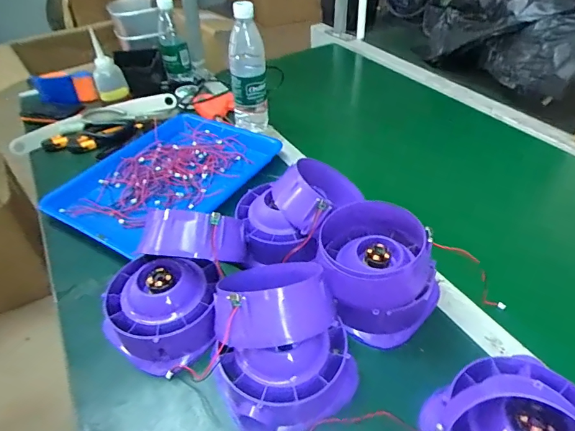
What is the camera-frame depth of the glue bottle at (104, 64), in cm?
87.3
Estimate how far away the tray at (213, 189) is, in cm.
69.9
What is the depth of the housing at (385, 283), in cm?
48.0
